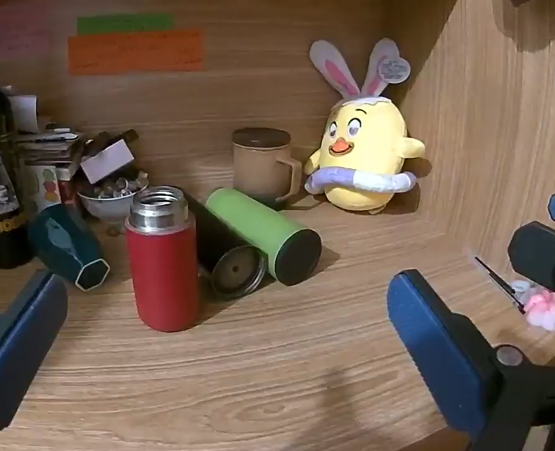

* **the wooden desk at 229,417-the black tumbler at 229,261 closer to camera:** The wooden desk.
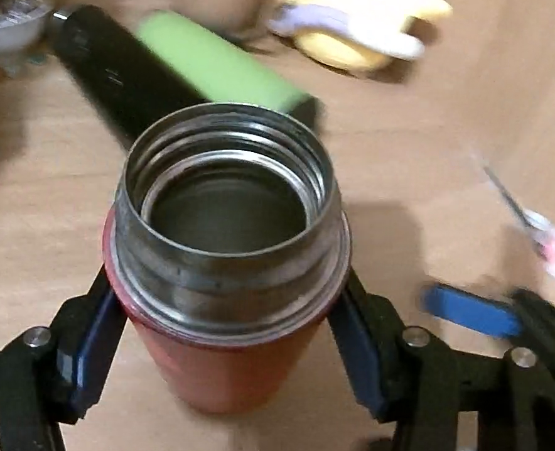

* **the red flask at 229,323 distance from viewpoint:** 7.8 cm.
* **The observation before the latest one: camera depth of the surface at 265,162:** 54.5 cm.
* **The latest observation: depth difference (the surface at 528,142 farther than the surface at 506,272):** 5.0 cm.
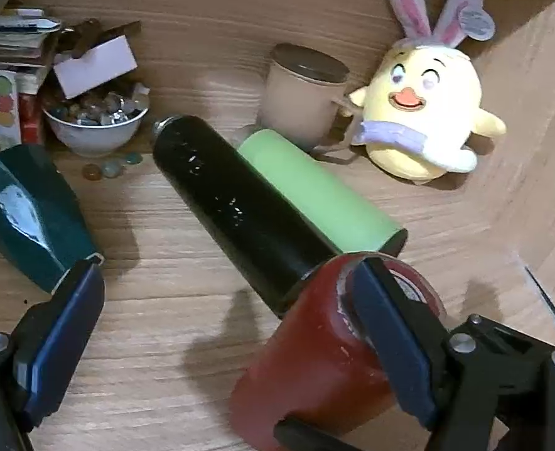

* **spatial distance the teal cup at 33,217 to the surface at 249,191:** 14.9 cm.
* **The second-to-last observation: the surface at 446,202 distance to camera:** 31.7 cm.
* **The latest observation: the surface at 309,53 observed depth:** 40.5 cm.
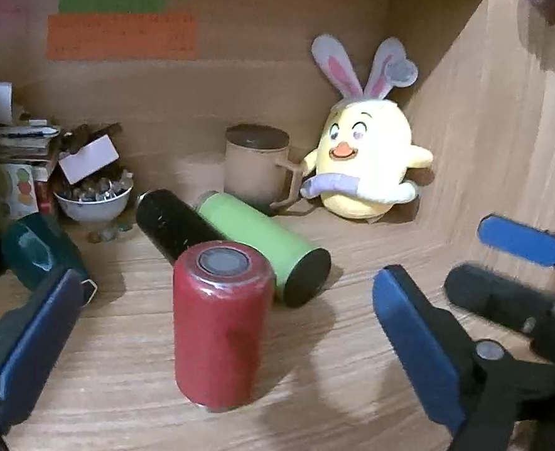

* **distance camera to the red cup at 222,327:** 21.0 cm.
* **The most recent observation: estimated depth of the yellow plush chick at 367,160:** 50.5 cm.
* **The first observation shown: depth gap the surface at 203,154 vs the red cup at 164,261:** 30.5 cm.
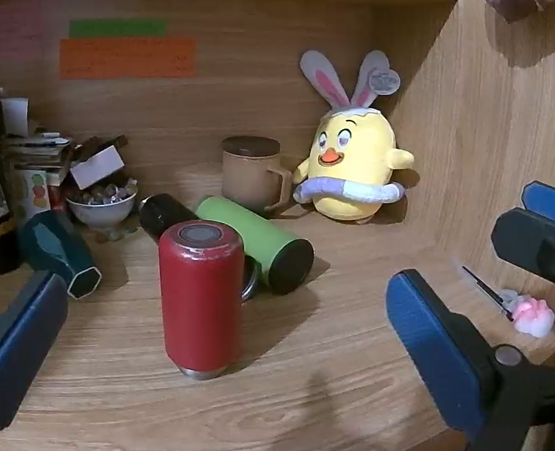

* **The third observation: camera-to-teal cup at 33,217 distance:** 19.5 cm.
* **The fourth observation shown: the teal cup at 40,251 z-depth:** 30.1 cm.
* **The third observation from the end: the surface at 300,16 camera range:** 40.8 cm.
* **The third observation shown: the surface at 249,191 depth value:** 27.6 cm.
